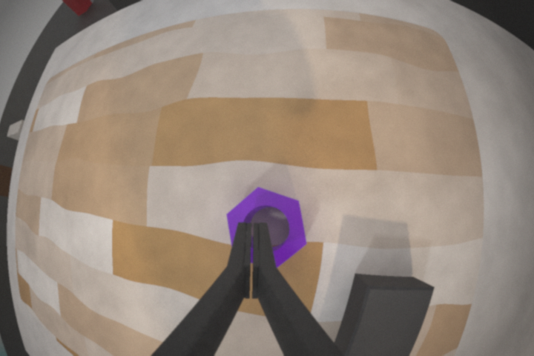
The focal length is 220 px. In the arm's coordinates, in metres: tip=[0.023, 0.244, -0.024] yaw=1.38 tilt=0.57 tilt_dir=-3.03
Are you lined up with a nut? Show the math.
Nut: pixel (282, 205)
Spot straight below the gripper: (261, 234)
Offset right in the picture: about 0.013 m
Offset up in the picture: about 0.017 m
Picture right, in the arm's axes = (cos(yaw), sin(yaw)) = (cos(1.38), sin(1.38)) = (0.190, 0.982)
Picture up, in the arm's axes = (-sin(yaw), cos(yaw)) = (-0.982, 0.190)
Move = offset right * picture right + offset up * picture up = 0.013 * (0.190, 0.982) + 0.017 * (-0.982, 0.190) = (-0.014, 0.016) m
Goal = tip + move = (0.023, 0.244) + (-0.014, 0.016) = (0.009, 0.260) m
Length of the move = sqrt((-0.014)^2 + 0.016^2) = 0.021 m
Lined up (within 0.02 m)? 0.021 >= 0.02, so no
